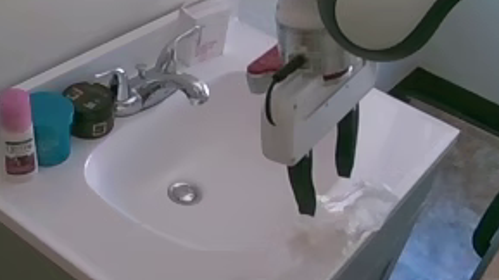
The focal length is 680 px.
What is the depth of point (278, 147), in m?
0.676
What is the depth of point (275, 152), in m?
0.682
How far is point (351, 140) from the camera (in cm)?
79.9
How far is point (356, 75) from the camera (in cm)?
74.9
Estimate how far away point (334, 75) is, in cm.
69.3
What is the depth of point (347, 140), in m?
0.799
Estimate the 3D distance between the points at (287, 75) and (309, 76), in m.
0.032
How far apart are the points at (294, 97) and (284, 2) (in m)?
0.093
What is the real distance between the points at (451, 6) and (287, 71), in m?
0.181
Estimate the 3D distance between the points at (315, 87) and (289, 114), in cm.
4.8
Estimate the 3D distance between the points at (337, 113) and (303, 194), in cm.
9.7
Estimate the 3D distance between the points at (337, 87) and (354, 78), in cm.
3.5
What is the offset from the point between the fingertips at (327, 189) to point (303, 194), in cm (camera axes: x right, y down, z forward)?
-3.5, 0.6, -4.7
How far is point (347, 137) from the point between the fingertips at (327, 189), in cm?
6.6
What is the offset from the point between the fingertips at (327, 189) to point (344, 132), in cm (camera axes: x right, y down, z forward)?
1.8, -6.7, -1.1
